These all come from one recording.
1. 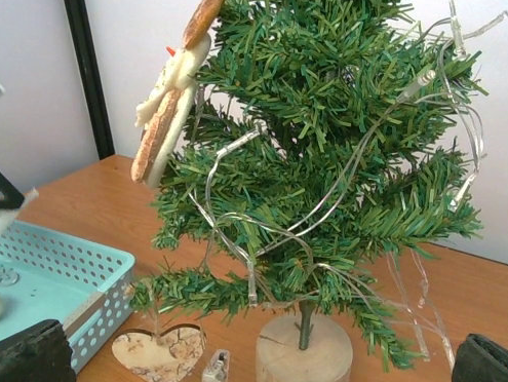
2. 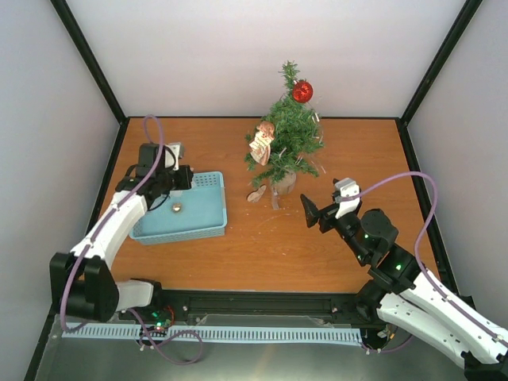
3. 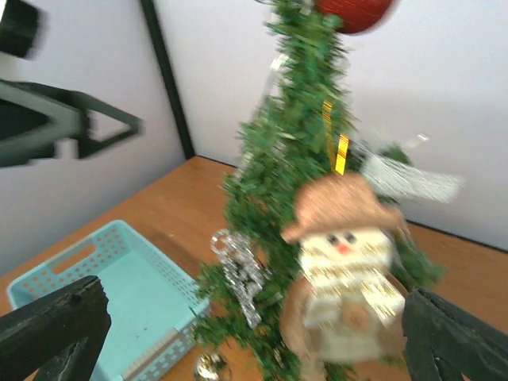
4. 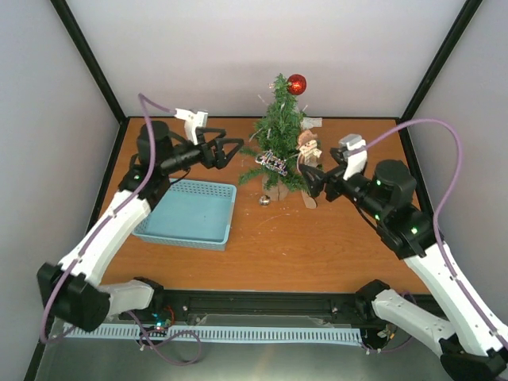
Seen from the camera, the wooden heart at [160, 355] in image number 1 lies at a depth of 33 cm.
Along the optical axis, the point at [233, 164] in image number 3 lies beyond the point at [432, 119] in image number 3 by 40 cm.
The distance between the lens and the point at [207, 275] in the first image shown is 25 cm.
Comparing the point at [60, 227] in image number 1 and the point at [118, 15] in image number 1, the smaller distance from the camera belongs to the point at [60, 227] in image number 1.
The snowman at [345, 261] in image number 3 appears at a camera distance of 18 cm.
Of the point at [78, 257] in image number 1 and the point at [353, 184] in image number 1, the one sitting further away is the point at [78, 257] in image number 1.
